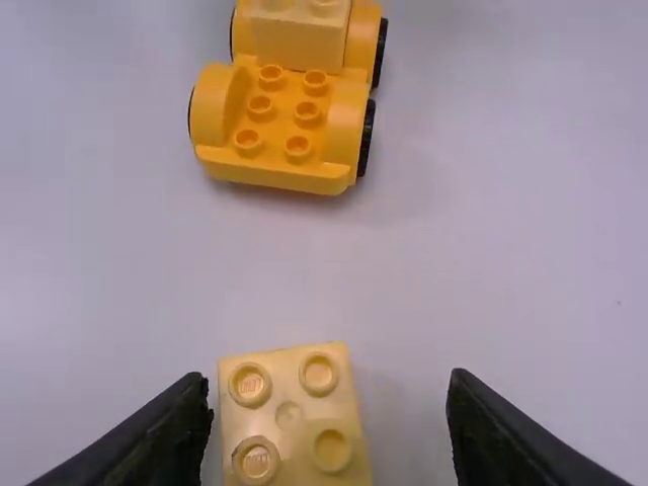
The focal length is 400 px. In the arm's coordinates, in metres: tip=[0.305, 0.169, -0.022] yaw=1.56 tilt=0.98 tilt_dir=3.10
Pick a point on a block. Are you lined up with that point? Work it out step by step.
Block: pixel (291, 429)
Spot straight below the gripper: (328, 393)
Gap right in the picture ≈ -0.009 m
Gap up in the picture ≈ -0.008 m
Picture right, in the arm's axes = (cos(yaw), sin(yaw)) = (cos(1.56), sin(1.56)) = (0.011, 1.000)
Picture up, in the arm's axes = (-sin(yaw), cos(yaw)) = (-1.000, 0.011)
Move = gap right × picture right + gap up × picture up = -0.009 × (0.011, 1.000) + (-0.008) × (-1.000, 0.011) = (0.008, -0.009) m
Target = tip + move = (0.305, 0.169) + (0.008, -0.009) = (0.313, 0.160) m
Distance to move = √(0.008² + (-0.009)²) = 0.012 m
Lined up (within 0.02 m)? 0.012 < 0.02, so yes
